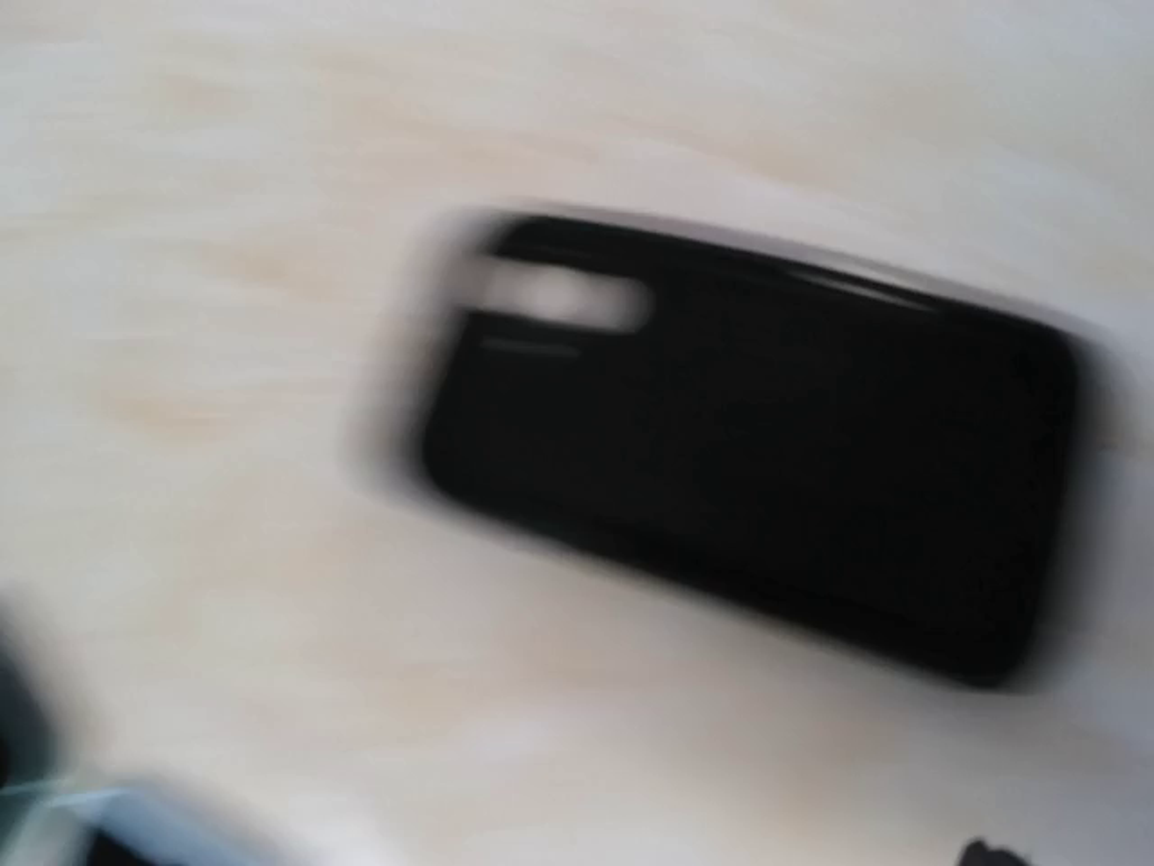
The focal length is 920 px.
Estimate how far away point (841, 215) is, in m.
0.20
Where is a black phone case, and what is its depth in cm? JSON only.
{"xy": [819, 446], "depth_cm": 17.9}
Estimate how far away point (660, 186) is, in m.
0.22
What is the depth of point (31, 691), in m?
0.23
